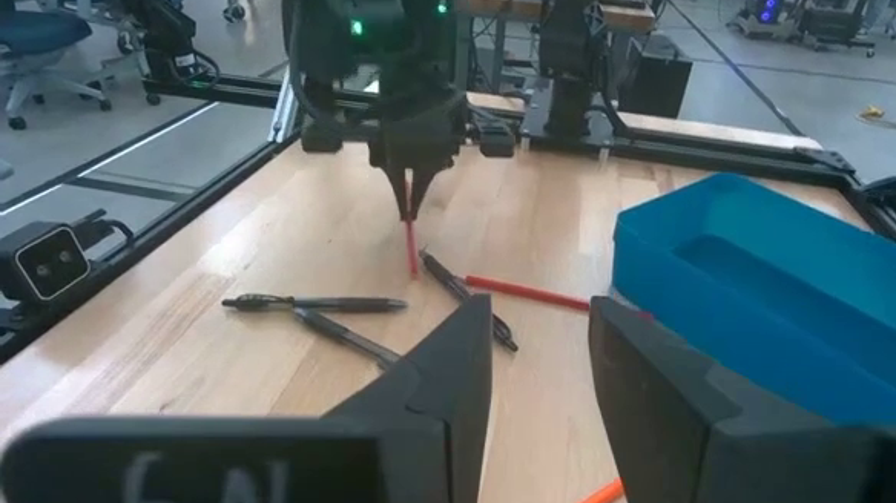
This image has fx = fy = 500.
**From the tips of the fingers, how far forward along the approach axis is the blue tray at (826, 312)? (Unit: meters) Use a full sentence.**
The blue tray at (826, 312) lies ahead of the gripper tips, along the gripper axis, by 0.296 meters.

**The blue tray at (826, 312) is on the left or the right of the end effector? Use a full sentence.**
In the photo, the blue tray at (826, 312) is found to the right of the gripper.

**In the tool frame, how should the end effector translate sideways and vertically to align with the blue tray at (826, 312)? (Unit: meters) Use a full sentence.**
To line the gripper up with the blue tray at (826, 312) in its own frame, it should move 0.289 meters to the right and 0.152 meters down.

